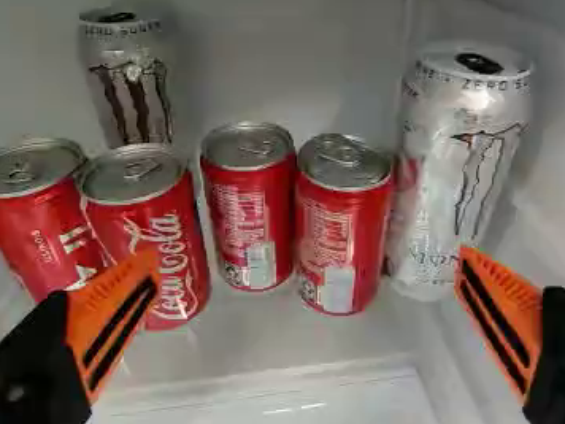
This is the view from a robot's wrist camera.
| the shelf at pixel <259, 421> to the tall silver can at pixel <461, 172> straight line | 32.1 cm |
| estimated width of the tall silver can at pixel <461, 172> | 5.4 cm |
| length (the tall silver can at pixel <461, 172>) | 14.8 cm |
